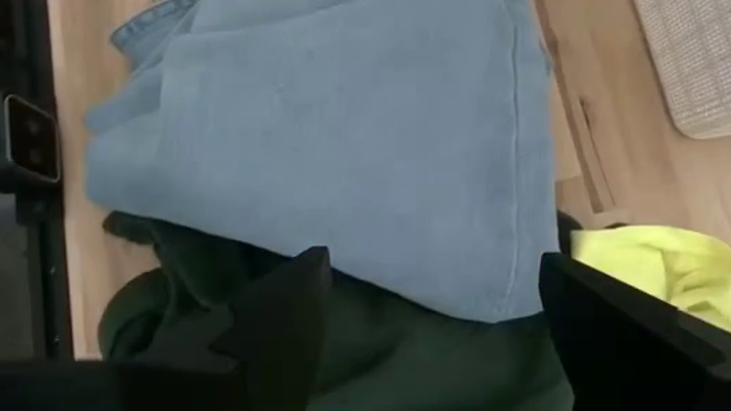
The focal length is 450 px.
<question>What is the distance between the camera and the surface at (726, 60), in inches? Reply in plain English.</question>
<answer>The surface at (726, 60) appears at a camera distance of 11.9 in.</answer>
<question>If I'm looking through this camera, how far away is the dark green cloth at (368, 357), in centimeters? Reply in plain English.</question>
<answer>From the lens, the dark green cloth at (368, 357) is about 21.0 cm away.</answer>
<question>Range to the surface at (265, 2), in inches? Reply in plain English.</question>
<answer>The surface at (265, 2) sits 8.6 in from the camera.</answer>
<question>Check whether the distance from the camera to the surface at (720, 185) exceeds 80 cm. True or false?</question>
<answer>False.</answer>
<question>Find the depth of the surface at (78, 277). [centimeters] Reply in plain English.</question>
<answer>The surface at (78, 277) is at a depth of 28.4 cm.</answer>
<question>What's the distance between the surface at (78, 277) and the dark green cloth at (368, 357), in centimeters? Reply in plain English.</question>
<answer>The distance from the surface at (78, 277) to the dark green cloth at (368, 357) is 19.2 cm.</answer>
